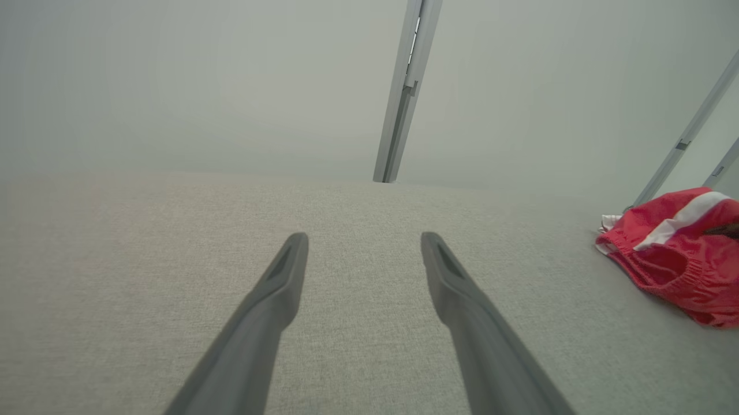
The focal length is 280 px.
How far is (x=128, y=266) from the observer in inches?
8.79

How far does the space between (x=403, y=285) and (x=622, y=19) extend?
0.827 m

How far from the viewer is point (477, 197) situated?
0.458m

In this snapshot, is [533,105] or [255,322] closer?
[255,322]

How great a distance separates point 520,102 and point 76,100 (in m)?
0.939

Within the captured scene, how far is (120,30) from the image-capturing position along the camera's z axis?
0.466m

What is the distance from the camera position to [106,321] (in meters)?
0.181

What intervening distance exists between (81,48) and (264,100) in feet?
1.037

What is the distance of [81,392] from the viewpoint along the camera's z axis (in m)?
0.143

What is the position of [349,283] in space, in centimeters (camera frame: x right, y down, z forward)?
(-1.6, 7.0, 24.1)

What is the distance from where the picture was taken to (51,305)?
0.183 meters

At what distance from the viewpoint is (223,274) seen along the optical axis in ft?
0.758

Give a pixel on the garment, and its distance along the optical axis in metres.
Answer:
(676, 259), 0.295 metres

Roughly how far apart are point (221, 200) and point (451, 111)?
0.536 m

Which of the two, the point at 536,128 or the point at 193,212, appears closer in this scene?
the point at 193,212

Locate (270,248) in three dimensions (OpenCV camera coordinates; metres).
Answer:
(-0.090, 0.045, 0.264)

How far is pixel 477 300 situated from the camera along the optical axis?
7.1 centimetres

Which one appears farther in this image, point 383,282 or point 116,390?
point 383,282
